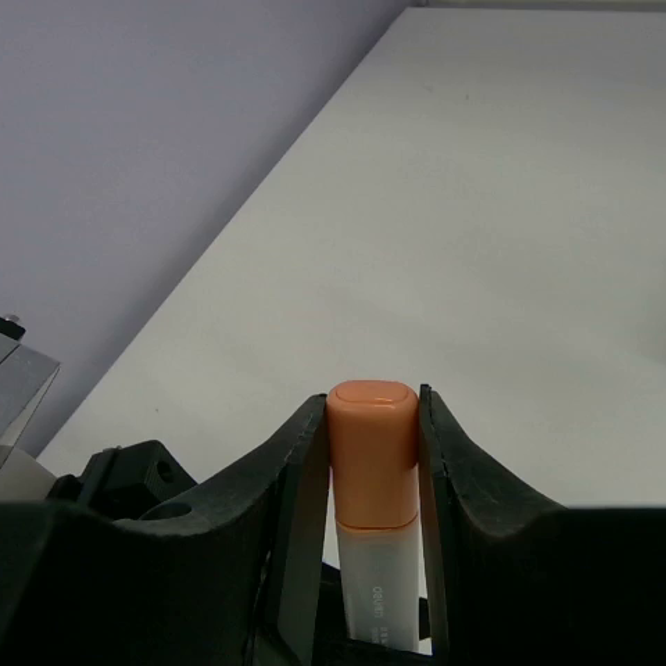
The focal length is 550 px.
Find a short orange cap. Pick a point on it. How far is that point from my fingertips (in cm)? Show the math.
Where the fingertips would meet: pixel (374, 408), depth ≈ 14.9 cm
Short orange cap: pixel (371, 415), depth ≈ 12.9 cm
Ahead = object depth - fingertip depth = 12.9 - 14.9 = -2.0 cm
Right of the fingertips ≈ 0.0 cm
Down from the fingertips ≈ -0.1 cm
Total distance = √(ahead² + right² + down²) = √((-2.0)² + 0.0² + (-0.1)²) = 2.0 cm
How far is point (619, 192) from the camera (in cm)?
41.8
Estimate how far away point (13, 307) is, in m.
0.51
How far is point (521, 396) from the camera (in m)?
0.37
